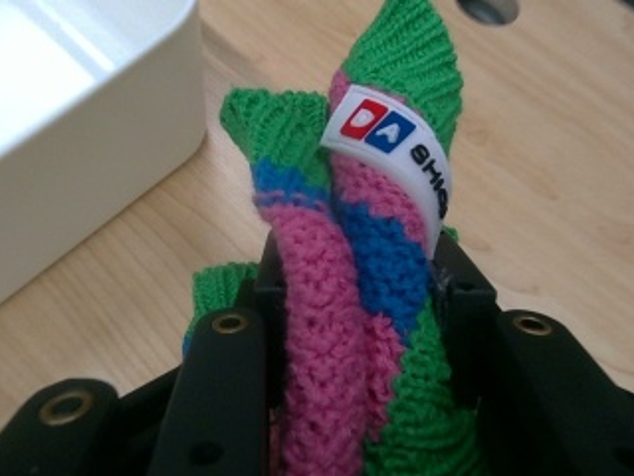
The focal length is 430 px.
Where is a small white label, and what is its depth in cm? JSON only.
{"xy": [375, 131], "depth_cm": 8.5}
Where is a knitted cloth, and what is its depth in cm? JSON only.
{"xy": [335, 363], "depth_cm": 6.9}
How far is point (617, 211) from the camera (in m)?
0.26
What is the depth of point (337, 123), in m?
0.09
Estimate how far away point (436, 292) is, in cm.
7.8
